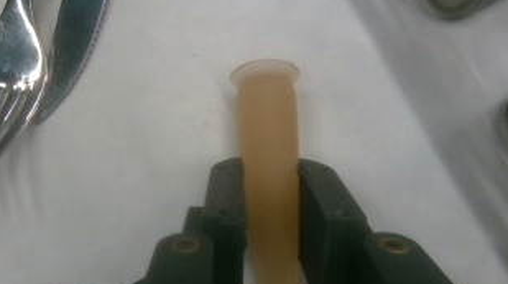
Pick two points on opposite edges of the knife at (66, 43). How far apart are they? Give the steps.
Actual size: about 1.3 cm
Opposite edges: (53, 40), (90, 49)
Apparent size = sqrt((90 - 53)^2 + (49 - 40)^2) = 38 px
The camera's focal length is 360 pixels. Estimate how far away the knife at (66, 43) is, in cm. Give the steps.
Distance = focal length * actual size / apparent size = 360 * 1.3 / 38 = 12.3 cm
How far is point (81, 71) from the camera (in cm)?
12.1
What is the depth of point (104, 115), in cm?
11.9
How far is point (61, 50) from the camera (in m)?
0.120
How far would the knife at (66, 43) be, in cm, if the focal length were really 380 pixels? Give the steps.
Distance = focal length * actual size / apparent size = 380 * 1.3 / 38 = 13.0 cm
